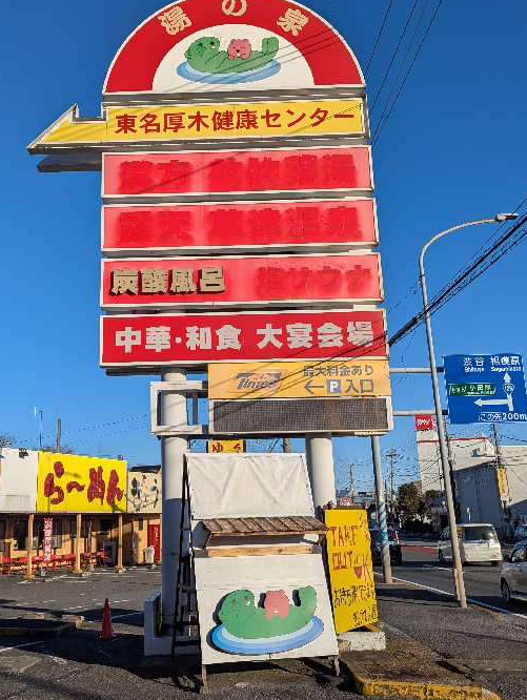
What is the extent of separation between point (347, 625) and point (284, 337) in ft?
16.8

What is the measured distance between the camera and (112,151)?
50.0 ft

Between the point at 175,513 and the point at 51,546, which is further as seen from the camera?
the point at 51,546

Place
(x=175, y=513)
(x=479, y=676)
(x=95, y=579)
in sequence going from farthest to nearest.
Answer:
1. (x=95, y=579)
2. (x=175, y=513)
3. (x=479, y=676)

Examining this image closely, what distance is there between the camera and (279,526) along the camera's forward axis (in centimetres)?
1223

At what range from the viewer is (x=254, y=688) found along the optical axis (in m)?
10.9

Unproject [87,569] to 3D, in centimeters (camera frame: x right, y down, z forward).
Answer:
(-861, 1067, 3815)

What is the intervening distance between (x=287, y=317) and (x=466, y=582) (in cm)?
1704

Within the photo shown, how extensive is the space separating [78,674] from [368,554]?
523 centimetres

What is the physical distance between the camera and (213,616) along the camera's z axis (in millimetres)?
11235

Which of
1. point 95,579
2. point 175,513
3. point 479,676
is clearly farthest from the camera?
point 95,579

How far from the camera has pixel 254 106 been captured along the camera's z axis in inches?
616

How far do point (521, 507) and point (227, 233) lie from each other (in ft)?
226

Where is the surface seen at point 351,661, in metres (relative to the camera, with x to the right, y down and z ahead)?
(1.32, 4.72, 12.28)

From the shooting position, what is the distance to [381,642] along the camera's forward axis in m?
13.3

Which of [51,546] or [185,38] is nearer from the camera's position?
[185,38]

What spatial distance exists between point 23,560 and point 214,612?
85.7 feet

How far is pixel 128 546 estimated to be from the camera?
42703 millimetres

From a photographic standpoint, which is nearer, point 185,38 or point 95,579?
point 185,38

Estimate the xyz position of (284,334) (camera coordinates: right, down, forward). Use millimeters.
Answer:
(388, -305, 14884)

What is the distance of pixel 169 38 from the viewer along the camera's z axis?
15946mm

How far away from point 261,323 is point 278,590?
5170 mm

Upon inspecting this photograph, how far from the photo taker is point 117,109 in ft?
50.7
